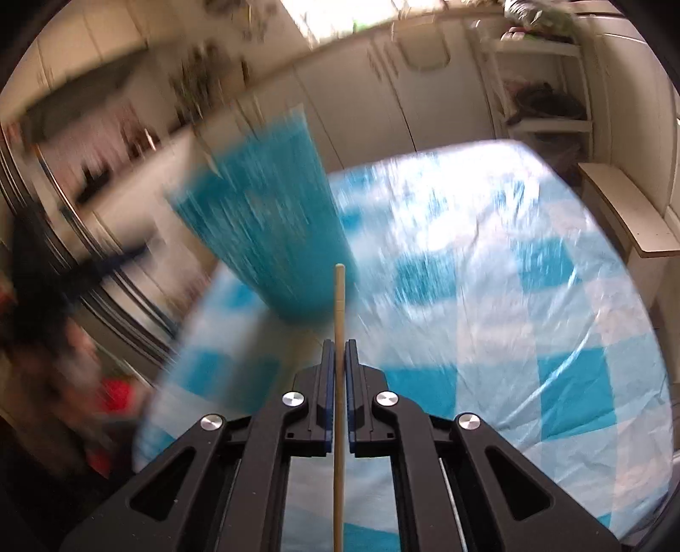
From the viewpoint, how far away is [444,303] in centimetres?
19.7

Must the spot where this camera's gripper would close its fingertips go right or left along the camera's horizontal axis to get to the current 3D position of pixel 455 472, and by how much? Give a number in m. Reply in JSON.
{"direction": "right", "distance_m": 0.033}

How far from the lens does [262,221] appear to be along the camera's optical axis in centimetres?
18.0

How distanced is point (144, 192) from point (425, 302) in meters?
1.390

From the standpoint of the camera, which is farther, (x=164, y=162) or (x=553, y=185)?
(x=164, y=162)

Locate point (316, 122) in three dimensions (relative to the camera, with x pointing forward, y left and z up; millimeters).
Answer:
(1061, 113, 762)

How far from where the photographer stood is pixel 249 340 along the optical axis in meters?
0.258

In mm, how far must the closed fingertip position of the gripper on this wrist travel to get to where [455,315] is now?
104

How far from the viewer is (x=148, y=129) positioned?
109.2 centimetres

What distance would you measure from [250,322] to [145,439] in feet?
0.690

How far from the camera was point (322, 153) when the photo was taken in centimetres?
119.2

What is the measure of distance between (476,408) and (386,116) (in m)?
1.152

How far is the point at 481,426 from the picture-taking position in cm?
6.2

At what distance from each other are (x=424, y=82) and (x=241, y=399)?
3.761 ft

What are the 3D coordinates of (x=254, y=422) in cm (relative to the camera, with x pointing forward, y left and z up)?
(6.8, 2.6, -4.2)

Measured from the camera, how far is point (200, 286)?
1005 millimetres

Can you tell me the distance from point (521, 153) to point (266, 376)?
447 millimetres

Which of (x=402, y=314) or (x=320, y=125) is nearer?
(x=402, y=314)

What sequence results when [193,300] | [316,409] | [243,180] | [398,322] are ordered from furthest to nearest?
[193,300] > [398,322] > [243,180] > [316,409]

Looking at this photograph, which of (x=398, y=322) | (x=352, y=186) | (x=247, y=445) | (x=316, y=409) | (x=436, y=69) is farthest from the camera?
(x=436, y=69)

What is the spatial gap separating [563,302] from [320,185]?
0.707ft

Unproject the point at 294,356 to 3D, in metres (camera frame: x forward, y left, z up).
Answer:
(0.222, 0.040, -0.063)

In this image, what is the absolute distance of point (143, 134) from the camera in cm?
106.8

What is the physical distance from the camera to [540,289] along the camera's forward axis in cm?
16.1

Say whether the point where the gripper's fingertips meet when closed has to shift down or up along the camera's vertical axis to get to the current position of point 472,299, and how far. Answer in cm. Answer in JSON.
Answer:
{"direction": "up", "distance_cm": 2.5}

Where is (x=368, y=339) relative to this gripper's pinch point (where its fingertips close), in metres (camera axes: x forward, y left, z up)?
(0.076, -0.021, -0.007)

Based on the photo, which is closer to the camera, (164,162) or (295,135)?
(295,135)
